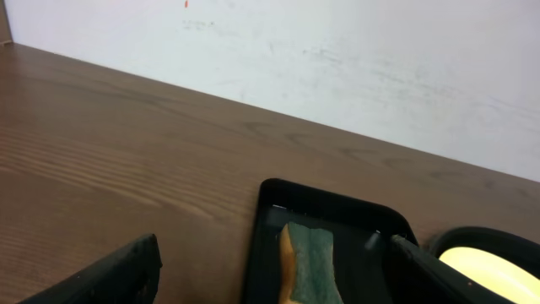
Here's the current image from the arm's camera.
right shift needed to reach the green-topped sponge? Write 1 for yes and 0 for no. 1
Depth reading at the green-topped sponge? 0.276 metres
